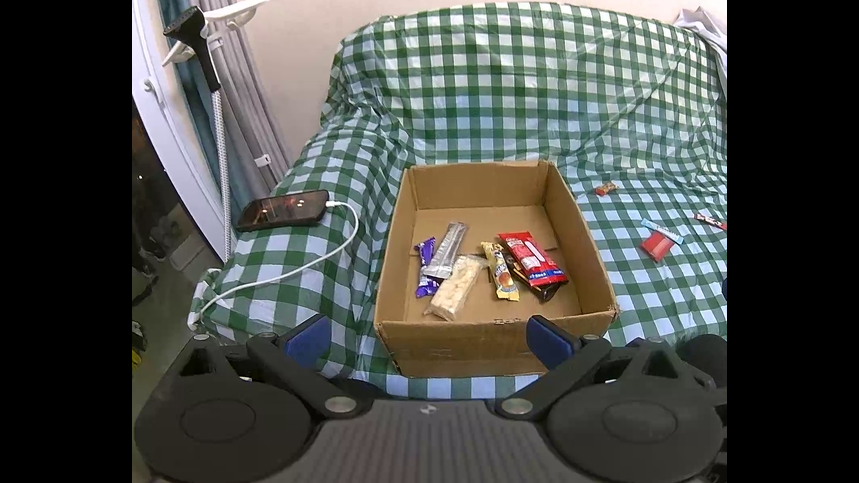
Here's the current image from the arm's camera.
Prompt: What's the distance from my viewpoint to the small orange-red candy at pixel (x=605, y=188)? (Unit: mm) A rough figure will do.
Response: 613

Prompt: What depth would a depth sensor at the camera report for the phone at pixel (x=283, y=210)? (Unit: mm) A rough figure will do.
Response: 433

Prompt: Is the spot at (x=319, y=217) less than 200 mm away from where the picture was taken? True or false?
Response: false

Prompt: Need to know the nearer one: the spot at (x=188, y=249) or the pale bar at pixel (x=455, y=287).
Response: pale bar at pixel (x=455, y=287)

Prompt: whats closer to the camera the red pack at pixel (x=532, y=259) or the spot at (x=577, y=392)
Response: spot at (x=577, y=392)

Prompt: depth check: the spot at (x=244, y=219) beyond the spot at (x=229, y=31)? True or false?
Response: false

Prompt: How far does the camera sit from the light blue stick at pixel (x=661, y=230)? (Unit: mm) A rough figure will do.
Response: 502

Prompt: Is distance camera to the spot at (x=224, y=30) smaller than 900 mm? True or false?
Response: true

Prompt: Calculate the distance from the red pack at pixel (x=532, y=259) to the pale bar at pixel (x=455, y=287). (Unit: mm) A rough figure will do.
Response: 128

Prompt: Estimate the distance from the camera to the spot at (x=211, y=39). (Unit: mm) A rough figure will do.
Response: 472

